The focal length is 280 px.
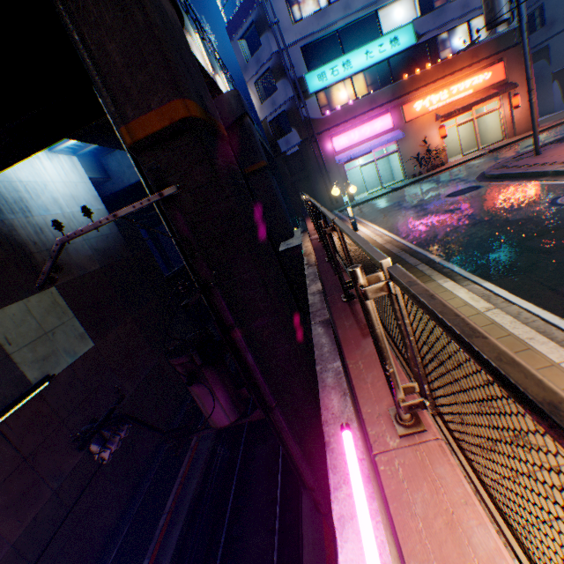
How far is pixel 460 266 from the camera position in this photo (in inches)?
261

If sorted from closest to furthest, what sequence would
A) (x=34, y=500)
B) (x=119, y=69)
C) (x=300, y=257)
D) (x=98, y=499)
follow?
1. (x=119, y=69)
2. (x=34, y=500)
3. (x=98, y=499)
4. (x=300, y=257)

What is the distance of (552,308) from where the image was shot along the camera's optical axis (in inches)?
169

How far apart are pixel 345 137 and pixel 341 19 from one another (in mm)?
7280

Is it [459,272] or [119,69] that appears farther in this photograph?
[459,272]

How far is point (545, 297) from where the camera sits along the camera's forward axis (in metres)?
4.59

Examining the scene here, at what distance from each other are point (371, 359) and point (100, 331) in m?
14.1

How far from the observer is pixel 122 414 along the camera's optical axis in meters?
5.78

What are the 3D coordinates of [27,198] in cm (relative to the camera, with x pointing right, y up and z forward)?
(-1095, 359, 1214)

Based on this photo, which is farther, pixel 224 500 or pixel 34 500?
pixel 224 500

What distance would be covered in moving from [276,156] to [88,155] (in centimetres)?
1377

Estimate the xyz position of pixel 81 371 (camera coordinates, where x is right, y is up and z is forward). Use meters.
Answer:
(-8.32, -3.71, 11.70)

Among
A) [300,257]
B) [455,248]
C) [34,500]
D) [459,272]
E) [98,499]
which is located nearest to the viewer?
[459,272]

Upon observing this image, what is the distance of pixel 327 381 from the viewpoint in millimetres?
4090

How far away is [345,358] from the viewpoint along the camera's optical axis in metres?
3.13

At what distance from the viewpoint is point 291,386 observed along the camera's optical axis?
713cm

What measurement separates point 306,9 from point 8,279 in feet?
78.9

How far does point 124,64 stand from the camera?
16.3 ft

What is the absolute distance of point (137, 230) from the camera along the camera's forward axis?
22.9 m

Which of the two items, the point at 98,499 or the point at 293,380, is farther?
the point at 98,499

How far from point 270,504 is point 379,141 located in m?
23.2

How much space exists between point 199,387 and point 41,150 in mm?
7960

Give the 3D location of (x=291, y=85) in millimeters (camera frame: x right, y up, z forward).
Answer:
(665, 14091, 20266)
